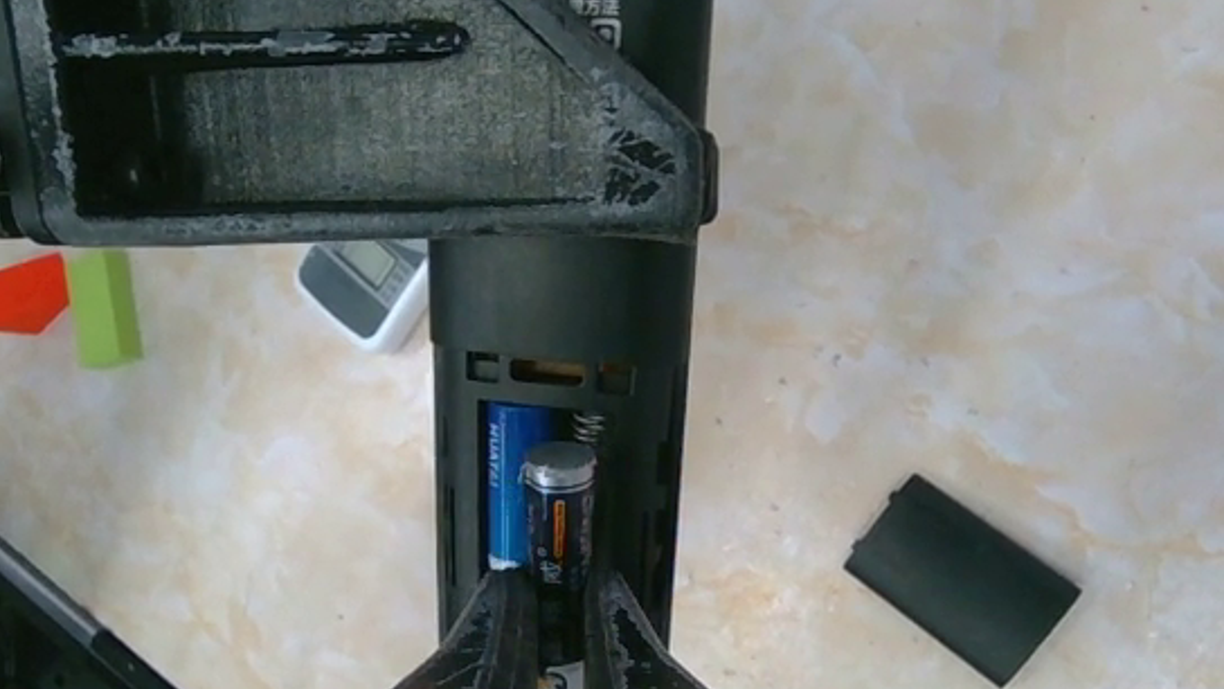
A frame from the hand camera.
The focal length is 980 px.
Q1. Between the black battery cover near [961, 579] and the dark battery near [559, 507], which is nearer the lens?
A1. The dark battery, it seems.

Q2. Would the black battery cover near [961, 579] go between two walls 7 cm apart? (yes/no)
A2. Yes

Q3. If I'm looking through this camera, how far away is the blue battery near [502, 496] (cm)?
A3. Its depth is about 14.7 cm.

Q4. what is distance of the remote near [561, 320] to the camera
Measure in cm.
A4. It's about 13.8 cm away.

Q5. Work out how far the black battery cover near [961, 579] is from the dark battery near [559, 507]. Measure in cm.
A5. It comes to 21.3 cm.

